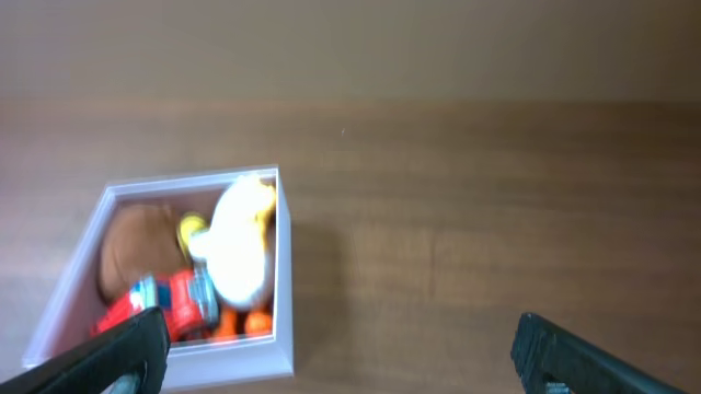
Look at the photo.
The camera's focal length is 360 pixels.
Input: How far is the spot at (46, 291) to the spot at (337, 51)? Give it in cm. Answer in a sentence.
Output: Between the spot at (46, 291) and the spot at (337, 51), the distance is 51.4 cm.
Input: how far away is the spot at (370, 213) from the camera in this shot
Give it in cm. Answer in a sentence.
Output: From the viewpoint of this photo, the spot at (370, 213) is 46.5 cm away.
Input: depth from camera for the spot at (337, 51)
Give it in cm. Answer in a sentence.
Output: Measured from the camera, the spot at (337, 51) is 58.6 cm away.
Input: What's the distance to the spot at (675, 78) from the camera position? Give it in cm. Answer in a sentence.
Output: The distance from the camera to the spot at (675, 78) is 56.7 cm.
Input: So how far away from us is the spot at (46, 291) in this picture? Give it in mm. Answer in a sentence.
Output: The distance between the lens and the spot at (46, 291) is 409 mm.
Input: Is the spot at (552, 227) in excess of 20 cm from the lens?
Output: Yes.
